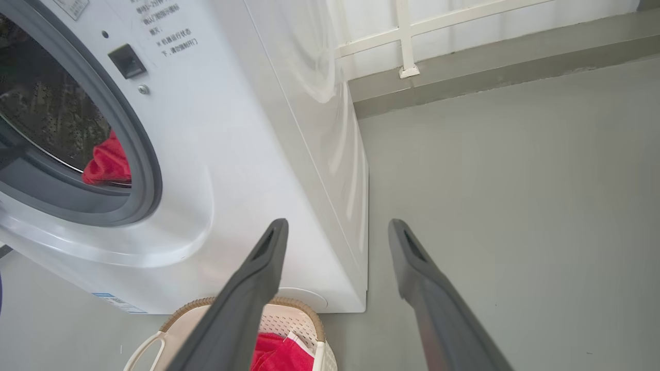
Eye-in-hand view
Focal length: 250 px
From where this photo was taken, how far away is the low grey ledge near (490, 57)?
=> 92.9 cm
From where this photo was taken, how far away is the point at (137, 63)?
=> 19.4 cm
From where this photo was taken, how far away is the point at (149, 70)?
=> 19.8 cm
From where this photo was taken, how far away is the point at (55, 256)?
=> 43.2 cm
